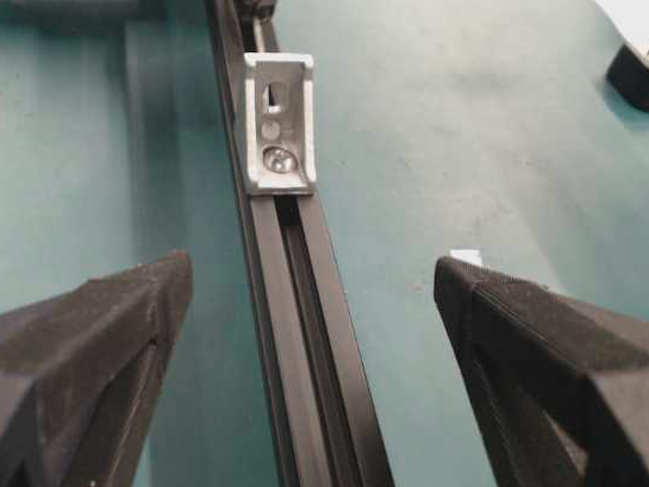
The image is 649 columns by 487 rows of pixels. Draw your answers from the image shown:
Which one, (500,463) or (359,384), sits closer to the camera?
(500,463)

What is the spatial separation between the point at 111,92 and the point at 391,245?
0.119 metres

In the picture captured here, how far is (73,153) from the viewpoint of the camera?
0.832 ft

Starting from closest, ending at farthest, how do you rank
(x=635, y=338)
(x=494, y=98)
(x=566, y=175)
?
(x=635, y=338)
(x=566, y=175)
(x=494, y=98)

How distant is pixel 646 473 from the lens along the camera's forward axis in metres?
0.084

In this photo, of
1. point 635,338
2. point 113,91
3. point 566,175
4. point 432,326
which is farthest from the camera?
point 566,175

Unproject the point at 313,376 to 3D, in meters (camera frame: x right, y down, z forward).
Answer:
(-0.002, 0.030, 0.170)

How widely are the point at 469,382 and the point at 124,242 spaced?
127 millimetres

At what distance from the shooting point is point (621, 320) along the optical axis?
0.113 metres

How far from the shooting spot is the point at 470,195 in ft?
0.924

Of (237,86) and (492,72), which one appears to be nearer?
(237,86)

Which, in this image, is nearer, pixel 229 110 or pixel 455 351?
pixel 455 351

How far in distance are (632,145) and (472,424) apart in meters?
0.170

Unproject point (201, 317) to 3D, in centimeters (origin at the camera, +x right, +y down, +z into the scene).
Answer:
(-3.5, 2.1, 21.7)

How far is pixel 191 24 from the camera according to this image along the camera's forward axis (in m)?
0.320

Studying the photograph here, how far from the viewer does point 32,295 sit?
0.692ft

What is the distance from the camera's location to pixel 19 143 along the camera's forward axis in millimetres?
252

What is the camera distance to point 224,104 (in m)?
0.247

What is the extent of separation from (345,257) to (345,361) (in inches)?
3.19

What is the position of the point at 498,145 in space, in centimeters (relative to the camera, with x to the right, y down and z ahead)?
(7.0, -3.9, 30.6)

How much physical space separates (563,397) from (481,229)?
17.5 centimetres

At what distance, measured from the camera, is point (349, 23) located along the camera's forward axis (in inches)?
13.77

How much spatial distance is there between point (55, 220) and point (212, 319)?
6.0cm
